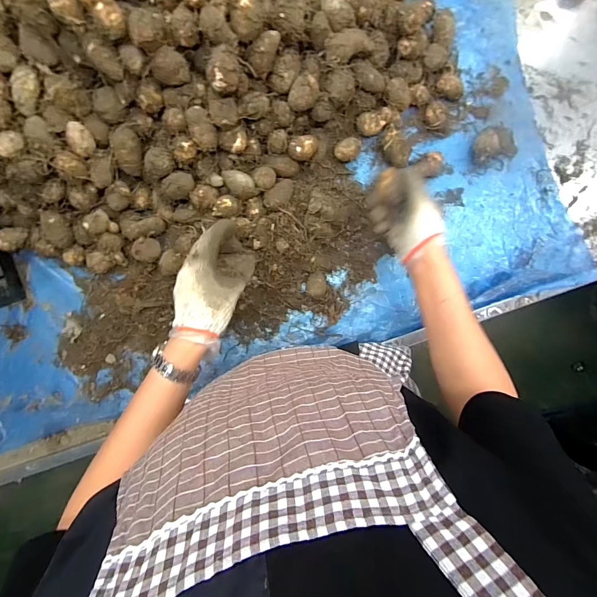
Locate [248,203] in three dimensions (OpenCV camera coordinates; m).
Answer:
(-0.080, -0.152, 0.542)

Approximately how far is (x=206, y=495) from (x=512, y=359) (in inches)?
55.62

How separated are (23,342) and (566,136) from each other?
974mm

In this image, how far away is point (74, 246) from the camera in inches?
21.32

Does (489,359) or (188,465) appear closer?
(188,465)

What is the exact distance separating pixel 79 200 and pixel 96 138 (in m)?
0.091

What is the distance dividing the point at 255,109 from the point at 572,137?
53.4 cm

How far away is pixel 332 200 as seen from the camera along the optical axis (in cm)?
53.6

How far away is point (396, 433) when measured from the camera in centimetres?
25.9

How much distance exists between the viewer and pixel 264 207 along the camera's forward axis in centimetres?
54.6

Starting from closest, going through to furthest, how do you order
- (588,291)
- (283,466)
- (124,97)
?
1. (283,466)
2. (124,97)
3. (588,291)

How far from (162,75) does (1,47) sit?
0.664 ft

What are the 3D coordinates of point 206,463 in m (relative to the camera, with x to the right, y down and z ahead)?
(-0.070, 0.126, 0.260)

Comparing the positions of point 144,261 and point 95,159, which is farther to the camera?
point 144,261

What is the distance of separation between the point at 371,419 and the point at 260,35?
47.4 cm

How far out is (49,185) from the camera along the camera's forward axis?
1.554 feet

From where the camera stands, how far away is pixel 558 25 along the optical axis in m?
0.578

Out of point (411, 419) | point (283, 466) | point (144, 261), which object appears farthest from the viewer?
point (144, 261)

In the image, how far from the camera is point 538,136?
1.875ft

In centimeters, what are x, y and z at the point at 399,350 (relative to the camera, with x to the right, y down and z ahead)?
(15.0, 7.8, 50.6)

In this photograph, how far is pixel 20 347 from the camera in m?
0.565

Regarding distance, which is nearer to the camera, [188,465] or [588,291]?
[188,465]

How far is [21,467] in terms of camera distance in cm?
54.7
